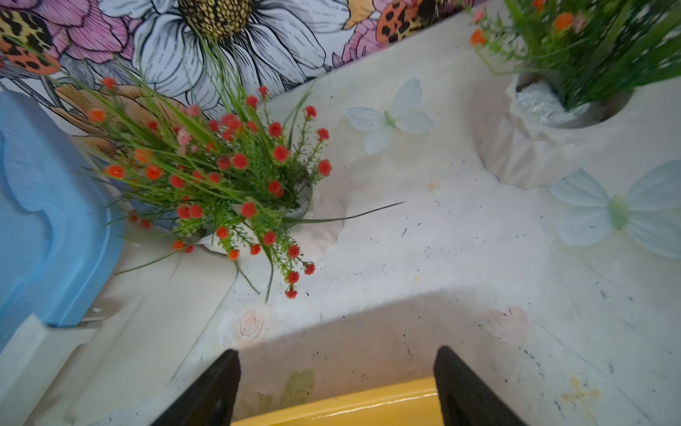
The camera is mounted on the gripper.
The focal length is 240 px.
In image coordinates, must the potted gypsophila at (592,49) move up or down to reach the blue-lidded box at (60,250)?
Down.

Keeping the potted gypsophila at (592,49) where it is, which way must the blue-lidded box at (60,250) be moved to reach it, right or left?
Right.

